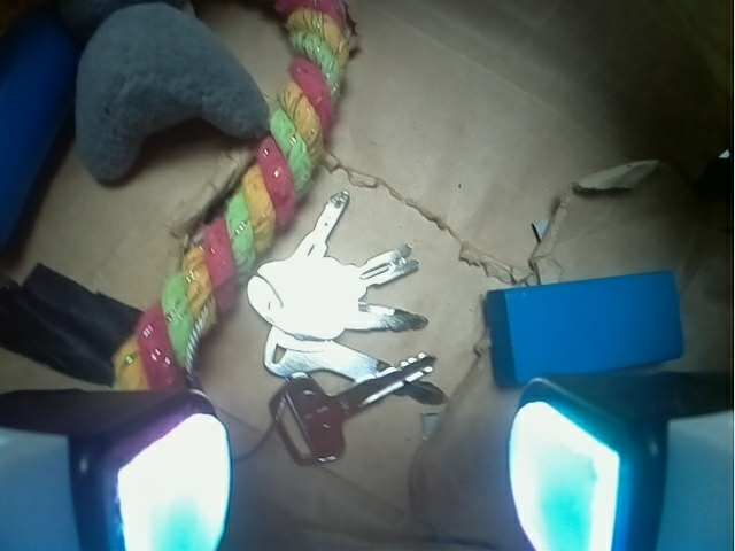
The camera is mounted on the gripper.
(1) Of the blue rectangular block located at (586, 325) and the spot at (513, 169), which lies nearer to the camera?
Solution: blue rectangular block located at (586, 325)
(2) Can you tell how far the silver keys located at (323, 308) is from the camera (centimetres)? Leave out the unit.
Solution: 12.3
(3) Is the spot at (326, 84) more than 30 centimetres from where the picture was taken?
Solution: No.
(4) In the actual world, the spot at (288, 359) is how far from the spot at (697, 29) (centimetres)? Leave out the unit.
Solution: 15.9
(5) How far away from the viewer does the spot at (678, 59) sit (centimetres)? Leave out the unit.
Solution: 11.0
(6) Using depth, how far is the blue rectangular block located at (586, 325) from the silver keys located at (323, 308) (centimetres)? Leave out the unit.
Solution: 8.1
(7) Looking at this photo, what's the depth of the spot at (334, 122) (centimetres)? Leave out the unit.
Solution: 13.1
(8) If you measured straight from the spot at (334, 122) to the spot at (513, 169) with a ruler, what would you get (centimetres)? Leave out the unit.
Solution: 6.6
